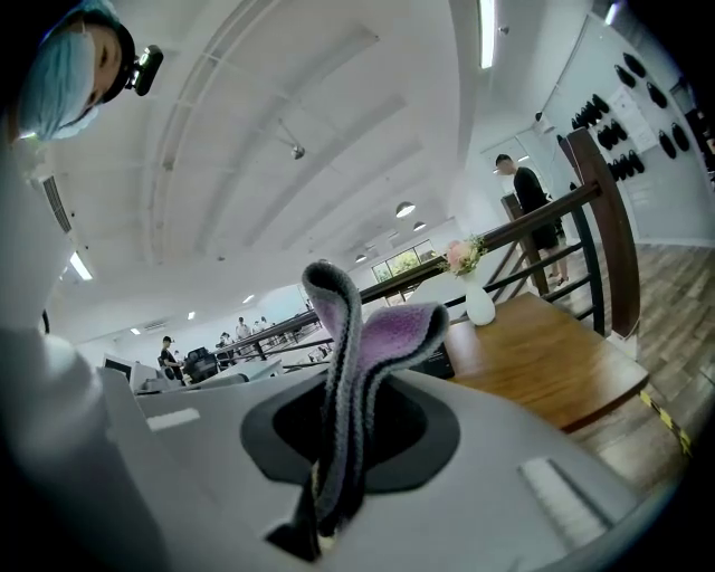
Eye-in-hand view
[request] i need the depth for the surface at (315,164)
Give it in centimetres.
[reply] It's roughly 323.8 centimetres from the lens.
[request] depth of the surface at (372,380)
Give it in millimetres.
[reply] Its depth is about 79 millimetres.
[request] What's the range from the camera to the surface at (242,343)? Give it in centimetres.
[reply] Roughly 220.1 centimetres.
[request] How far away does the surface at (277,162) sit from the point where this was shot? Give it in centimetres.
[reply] Close to 277.7 centimetres.
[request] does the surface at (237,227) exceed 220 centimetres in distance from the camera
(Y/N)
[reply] Y.
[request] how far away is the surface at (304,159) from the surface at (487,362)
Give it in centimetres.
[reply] They're about 408.8 centimetres apart.
